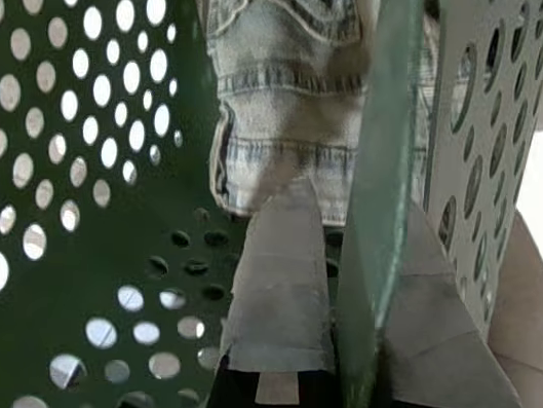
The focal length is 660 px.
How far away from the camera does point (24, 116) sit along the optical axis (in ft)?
0.930

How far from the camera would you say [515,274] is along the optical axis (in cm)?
62.8

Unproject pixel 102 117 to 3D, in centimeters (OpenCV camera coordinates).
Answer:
(-8.8, -4.4, 33.5)

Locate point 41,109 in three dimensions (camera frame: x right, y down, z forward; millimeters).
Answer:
(-104, -42, 293)

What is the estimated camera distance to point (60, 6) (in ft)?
0.958

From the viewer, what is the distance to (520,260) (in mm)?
620

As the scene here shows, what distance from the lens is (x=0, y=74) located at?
266 millimetres

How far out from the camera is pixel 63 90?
0.997 ft

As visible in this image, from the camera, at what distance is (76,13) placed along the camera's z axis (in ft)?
0.996

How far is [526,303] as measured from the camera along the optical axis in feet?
2.100

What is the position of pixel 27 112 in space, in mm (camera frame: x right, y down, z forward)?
(-107, -39, 284)

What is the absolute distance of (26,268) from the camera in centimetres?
29.6
